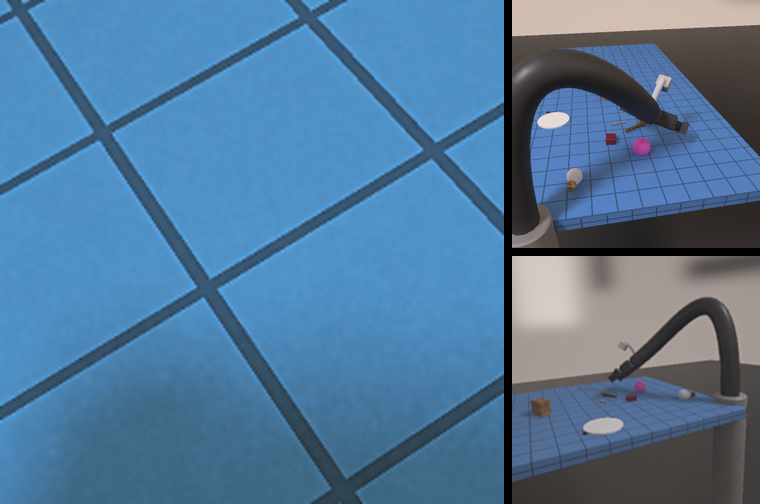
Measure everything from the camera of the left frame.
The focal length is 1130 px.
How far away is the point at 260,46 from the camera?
0.766ft

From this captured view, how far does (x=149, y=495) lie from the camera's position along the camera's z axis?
17.9 cm

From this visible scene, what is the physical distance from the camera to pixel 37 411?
19.5 cm

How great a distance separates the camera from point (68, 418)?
192 millimetres

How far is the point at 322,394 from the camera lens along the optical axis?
18.1 cm

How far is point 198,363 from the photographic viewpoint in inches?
7.53
